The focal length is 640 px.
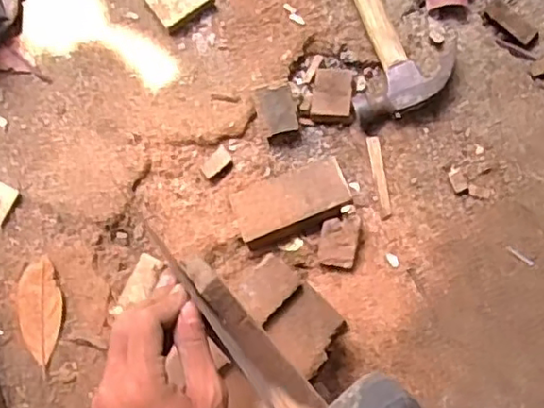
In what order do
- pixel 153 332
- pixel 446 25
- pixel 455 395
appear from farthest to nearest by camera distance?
pixel 446 25, pixel 455 395, pixel 153 332

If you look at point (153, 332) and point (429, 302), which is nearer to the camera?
point (153, 332)

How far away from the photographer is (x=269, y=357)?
1.522ft

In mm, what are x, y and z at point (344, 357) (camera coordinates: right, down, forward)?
(72, 154, 641)

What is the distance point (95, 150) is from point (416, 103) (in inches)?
13.29

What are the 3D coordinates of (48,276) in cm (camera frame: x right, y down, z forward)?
(-22.7, 7.4, 66.0)

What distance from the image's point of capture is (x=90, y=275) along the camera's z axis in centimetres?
66.5

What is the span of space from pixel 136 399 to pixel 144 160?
1.149 ft

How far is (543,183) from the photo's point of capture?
661 mm

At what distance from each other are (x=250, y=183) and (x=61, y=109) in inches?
8.50

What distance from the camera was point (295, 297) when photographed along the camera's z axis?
56.7 cm

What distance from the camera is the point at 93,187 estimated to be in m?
0.67

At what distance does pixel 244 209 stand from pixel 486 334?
278 mm

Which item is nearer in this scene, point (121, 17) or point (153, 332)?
point (153, 332)

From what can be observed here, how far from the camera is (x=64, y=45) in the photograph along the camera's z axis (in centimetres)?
70.1

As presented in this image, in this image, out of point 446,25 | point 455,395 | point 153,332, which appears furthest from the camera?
point 446,25

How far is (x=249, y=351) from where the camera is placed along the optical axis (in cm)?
45.0

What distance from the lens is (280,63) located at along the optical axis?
2.288 feet

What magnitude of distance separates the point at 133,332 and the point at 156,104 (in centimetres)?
35.4

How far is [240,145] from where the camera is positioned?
694mm

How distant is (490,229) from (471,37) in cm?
21.1

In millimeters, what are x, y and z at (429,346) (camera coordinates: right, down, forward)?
(158, 143, 642)
